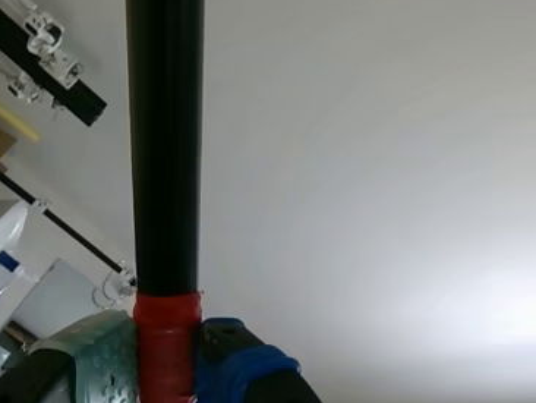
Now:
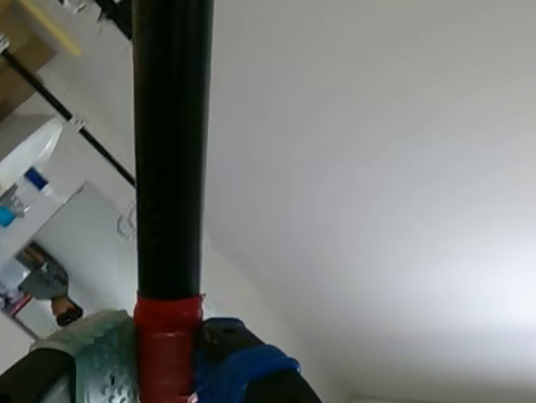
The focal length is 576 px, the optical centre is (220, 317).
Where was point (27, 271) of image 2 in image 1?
[7, 353]
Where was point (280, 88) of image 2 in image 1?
[232, 151]
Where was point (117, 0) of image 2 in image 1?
[68, 87]
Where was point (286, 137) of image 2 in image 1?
[244, 195]
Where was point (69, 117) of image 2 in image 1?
[32, 201]
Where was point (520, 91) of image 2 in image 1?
[454, 131]
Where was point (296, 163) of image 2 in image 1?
[257, 219]
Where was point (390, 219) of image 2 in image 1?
[354, 261]
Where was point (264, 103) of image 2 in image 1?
[219, 166]
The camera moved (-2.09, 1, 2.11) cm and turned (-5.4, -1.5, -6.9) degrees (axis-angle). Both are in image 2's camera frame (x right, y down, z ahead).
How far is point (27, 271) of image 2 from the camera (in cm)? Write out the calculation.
Same point in image 1: (7, 353)
Lens distortion: small
Without the rotation = (7, 353) rotated by (5.4, 1.5, 6.9) degrees = (24, 274)
Parallax in x = 24 - 27 = -3 px, too small to triangulate
Depth by eye: about 225.2 cm
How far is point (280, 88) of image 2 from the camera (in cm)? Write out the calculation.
Same point in image 1: (232, 151)
Lens distortion: small
Without the rotation = (232, 151) rotated by (5.4, 1.5, 6.9) degrees = (272, 94)
Parallax in x = 272 - 280 = -8 px, too small to triangulate
Depth by eye: about 157.0 cm
